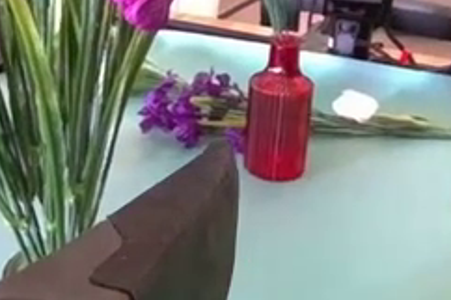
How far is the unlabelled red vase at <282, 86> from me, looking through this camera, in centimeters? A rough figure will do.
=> 52 cm.
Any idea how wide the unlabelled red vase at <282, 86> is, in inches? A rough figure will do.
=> roughly 2 in
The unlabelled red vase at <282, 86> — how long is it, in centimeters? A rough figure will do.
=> around 13 cm
